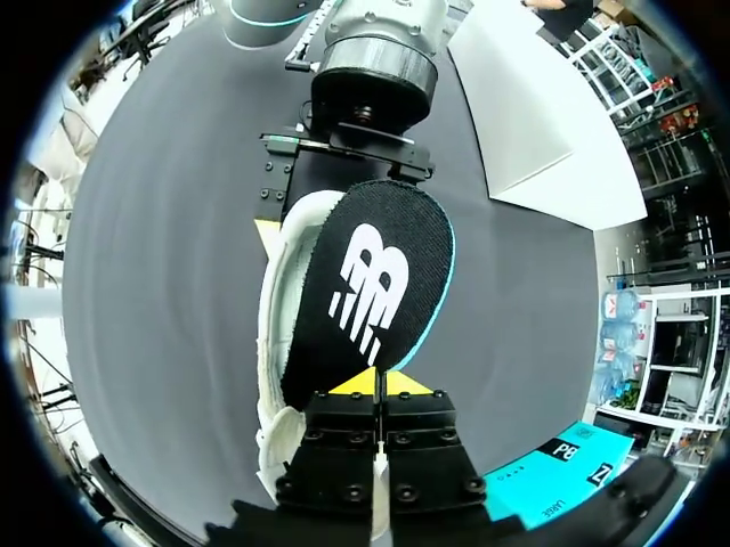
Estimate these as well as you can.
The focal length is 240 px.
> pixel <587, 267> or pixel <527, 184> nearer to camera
Pixel <527, 184>.
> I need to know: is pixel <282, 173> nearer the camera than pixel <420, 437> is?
No.
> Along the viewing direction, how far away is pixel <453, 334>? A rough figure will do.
24cm.
